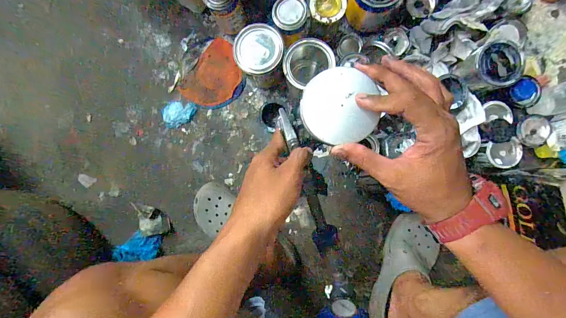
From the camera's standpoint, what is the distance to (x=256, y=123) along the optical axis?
71.7 cm

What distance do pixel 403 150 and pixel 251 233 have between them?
0.16 m

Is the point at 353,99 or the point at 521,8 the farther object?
the point at 521,8

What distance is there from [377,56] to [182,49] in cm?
47.2

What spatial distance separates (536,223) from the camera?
0.52m

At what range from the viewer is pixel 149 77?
0.72 m

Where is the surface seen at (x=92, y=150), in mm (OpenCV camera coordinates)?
(-479, -20, 718)

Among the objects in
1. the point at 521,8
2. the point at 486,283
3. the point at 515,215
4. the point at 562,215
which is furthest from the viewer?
the point at 521,8

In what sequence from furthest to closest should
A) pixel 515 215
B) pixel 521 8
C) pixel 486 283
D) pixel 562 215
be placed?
pixel 521 8 → pixel 515 215 → pixel 562 215 → pixel 486 283

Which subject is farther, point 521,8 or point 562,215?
point 521,8

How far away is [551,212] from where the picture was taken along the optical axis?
474mm

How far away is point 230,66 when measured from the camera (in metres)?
0.70

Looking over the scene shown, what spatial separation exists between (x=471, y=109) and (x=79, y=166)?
36.97 inches

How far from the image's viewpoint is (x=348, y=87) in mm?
282

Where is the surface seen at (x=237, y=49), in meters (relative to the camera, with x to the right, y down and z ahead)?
(-0.093, -0.222, 0.581)

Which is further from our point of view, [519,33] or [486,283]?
[519,33]

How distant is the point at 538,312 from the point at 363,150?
19.9 cm

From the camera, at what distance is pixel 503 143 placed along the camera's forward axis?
621mm

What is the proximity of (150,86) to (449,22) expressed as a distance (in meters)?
0.70

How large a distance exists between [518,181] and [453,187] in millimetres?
387

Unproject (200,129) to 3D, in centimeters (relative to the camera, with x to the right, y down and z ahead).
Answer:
(-20.8, -7.6, 72.3)

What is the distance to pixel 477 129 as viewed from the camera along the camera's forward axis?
62.6 cm

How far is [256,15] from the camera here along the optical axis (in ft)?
2.30
